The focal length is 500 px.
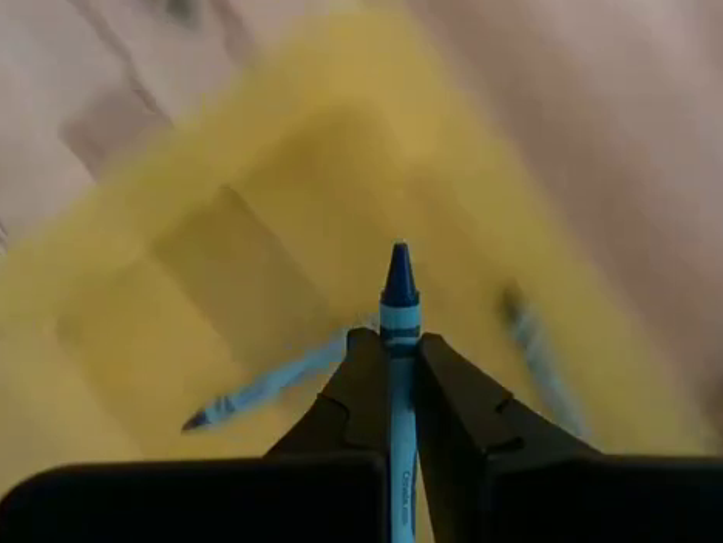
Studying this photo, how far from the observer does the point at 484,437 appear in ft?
0.21

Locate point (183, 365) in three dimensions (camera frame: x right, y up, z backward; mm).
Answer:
(-75, -40, -211)

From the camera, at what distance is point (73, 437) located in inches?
8.43

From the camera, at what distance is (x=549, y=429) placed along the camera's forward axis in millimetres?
65

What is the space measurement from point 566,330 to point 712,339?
0.212 feet

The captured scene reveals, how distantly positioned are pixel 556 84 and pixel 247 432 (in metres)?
0.20

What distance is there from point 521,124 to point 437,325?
9.0 centimetres

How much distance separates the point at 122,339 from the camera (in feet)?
0.69

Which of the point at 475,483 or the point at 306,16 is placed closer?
the point at 475,483

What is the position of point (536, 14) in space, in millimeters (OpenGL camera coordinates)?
(72, 105, -204)

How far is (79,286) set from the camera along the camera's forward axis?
0.21 metres

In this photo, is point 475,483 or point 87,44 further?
point 87,44

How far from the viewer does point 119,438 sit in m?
0.21

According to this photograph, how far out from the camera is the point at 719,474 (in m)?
0.03

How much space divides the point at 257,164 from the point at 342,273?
5.7 cm

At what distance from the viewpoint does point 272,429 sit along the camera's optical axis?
0.21 m

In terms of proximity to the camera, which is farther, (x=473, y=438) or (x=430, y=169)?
(x=430, y=169)
